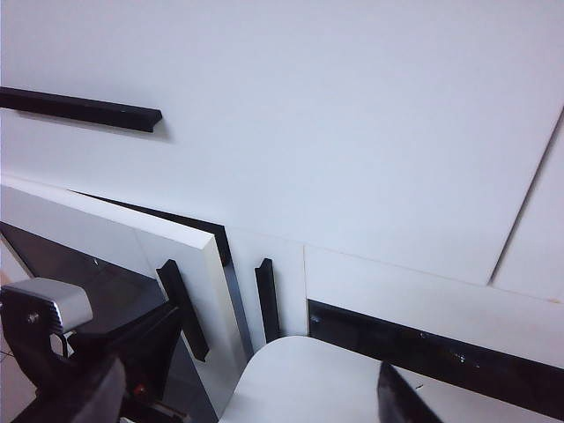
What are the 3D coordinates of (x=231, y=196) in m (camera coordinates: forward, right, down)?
(0.300, -0.042, -0.011)

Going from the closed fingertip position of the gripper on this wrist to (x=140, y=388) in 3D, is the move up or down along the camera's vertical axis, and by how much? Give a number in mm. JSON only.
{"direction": "down", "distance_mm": 86}

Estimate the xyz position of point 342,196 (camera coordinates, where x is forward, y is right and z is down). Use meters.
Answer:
(0.261, 0.036, -0.009)

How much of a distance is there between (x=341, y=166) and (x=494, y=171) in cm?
8.3

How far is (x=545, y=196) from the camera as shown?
0.689 ft

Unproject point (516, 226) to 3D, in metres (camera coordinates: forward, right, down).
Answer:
(0.228, 0.130, 0.009)

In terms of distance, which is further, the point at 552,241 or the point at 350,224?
the point at 350,224

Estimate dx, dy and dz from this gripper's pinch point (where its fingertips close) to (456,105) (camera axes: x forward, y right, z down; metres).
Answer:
(0.099, 0.091, -0.088)

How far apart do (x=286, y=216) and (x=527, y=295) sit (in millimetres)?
167

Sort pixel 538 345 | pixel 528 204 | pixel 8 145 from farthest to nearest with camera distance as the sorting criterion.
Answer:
pixel 8 145, pixel 538 345, pixel 528 204

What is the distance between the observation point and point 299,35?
201 millimetres

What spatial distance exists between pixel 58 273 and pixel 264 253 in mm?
334

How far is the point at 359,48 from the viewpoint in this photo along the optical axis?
0.194m

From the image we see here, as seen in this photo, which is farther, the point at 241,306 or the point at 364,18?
the point at 241,306

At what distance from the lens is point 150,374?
0.965 feet

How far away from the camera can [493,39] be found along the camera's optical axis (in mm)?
171

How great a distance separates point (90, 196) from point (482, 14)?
0.346 m

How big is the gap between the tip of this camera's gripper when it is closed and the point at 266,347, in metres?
0.289

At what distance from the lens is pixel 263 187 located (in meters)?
0.282

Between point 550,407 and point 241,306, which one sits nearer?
point 550,407

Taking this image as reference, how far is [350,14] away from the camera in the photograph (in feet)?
0.610

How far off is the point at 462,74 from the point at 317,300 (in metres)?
0.225

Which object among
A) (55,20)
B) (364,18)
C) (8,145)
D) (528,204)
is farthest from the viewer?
(8,145)

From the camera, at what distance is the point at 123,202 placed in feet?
1.176

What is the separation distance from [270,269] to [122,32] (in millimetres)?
201

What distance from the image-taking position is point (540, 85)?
0.577 feet

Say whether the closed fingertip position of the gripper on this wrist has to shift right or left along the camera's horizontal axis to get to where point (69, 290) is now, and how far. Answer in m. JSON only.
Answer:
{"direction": "left", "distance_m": 0.125}
